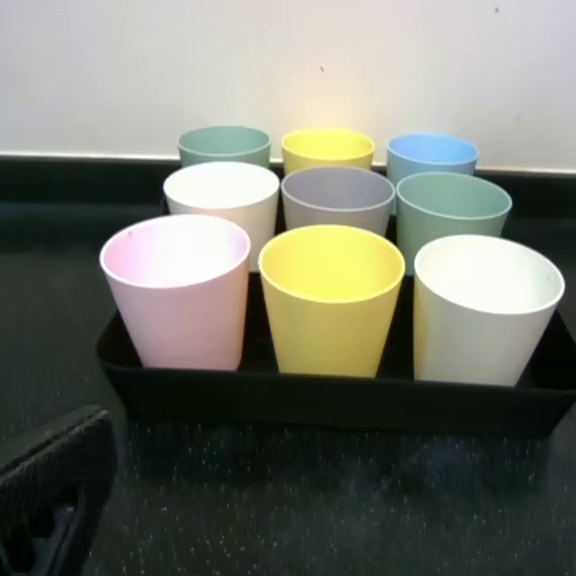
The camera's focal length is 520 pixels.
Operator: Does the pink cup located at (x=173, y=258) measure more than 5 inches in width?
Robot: no
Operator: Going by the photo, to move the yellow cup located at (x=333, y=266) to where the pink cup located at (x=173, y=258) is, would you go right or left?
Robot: left
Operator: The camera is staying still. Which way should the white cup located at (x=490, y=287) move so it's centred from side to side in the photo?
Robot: left
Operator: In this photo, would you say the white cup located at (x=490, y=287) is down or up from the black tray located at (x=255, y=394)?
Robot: up
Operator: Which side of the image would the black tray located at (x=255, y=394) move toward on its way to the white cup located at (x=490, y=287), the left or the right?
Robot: right
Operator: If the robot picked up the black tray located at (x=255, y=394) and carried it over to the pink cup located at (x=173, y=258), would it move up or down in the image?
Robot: up
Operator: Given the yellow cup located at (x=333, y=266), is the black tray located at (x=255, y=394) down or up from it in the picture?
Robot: down
